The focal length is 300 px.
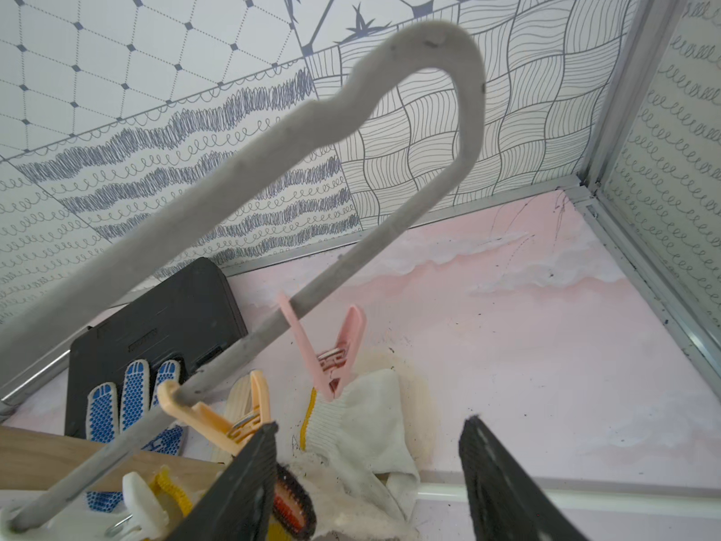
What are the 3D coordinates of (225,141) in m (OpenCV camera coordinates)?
(-0.179, -0.161, 0.405)

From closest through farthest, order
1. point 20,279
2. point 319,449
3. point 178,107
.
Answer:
point 319,449 → point 178,107 → point 20,279

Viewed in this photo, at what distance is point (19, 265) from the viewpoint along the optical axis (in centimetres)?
53.9

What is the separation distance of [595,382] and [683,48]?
360mm

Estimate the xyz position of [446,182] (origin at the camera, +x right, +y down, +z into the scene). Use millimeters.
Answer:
(37, -35, 128)

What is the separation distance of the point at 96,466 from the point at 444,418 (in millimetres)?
309

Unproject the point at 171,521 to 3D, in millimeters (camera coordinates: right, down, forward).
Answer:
(-101, 125, 167)

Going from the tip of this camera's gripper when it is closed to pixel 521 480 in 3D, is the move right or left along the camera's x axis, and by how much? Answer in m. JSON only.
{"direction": "right", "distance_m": 0.034}

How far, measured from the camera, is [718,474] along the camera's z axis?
0.861 feet

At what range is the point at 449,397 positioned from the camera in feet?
1.156

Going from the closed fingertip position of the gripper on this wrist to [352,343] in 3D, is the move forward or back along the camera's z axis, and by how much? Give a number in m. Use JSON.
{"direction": "forward", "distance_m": 0.059}

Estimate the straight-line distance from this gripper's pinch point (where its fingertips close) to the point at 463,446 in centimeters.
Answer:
3.0

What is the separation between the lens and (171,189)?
0.453 m

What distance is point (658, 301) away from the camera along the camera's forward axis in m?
0.359

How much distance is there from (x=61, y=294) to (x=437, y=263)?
0.430 metres

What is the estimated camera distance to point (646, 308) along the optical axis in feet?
1.144

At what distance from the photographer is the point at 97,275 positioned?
0.073m

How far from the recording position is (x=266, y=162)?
7.8 centimetres

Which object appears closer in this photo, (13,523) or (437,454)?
(13,523)

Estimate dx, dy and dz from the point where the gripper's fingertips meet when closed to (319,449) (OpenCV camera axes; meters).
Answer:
(-0.048, 0.139, 0.250)

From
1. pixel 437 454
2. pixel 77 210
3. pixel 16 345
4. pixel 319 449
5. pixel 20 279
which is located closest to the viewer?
pixel 16 345

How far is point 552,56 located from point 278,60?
1.093 ft

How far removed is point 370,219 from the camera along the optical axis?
0.536 m

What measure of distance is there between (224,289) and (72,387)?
0.724 ft

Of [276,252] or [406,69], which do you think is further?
[276,252]

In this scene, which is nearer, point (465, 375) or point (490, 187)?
point (465, 375)

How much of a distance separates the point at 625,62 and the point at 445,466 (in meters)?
0.502
